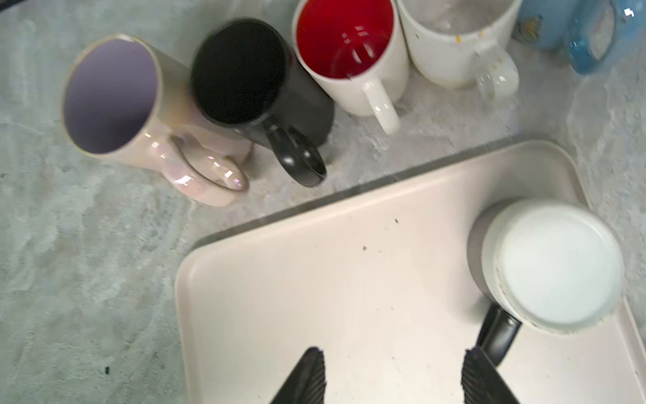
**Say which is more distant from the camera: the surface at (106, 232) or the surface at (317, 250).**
surface at (106, 232)

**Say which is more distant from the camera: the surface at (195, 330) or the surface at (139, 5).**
surface at (139, 5)

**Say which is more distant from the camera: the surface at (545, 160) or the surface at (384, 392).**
surface at (384, 392)

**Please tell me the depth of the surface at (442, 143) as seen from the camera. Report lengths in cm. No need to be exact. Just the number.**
28

